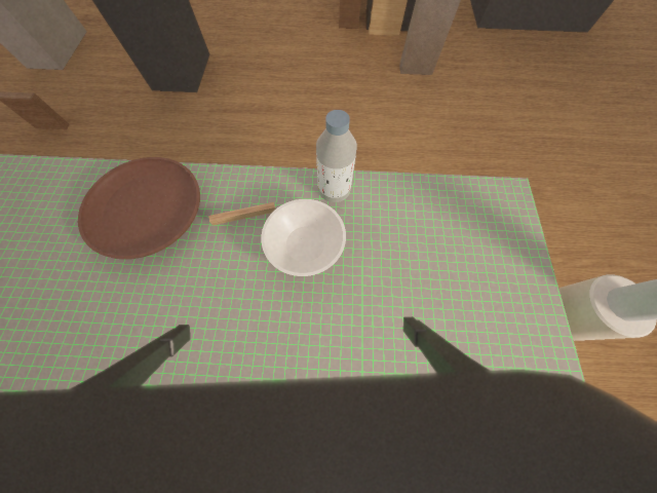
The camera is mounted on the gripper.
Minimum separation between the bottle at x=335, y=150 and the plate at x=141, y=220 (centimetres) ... 19.8 cm
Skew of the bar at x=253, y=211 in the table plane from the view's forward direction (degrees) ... 75°
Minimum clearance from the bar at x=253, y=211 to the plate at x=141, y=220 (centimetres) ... 1.9 cm
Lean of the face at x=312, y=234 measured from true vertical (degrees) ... 89°
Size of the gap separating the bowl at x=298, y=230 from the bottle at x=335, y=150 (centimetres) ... 2.7 cm
